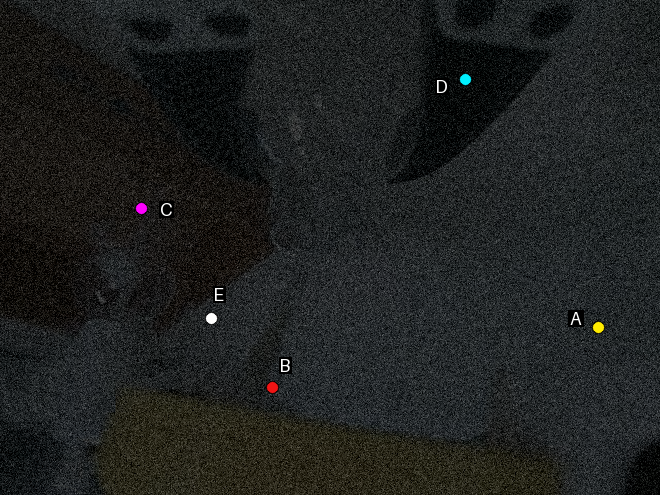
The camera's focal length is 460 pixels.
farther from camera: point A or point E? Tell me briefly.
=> I think point A.
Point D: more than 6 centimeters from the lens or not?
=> Yes.
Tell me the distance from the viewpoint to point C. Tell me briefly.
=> Looks like 21.0 centimeters.
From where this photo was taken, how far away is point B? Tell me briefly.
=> Close to 51.3 centimeters.
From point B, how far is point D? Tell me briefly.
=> I'd say 47.3 centimeters.
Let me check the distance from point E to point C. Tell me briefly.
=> Somewhere around 19.7 centimeters.
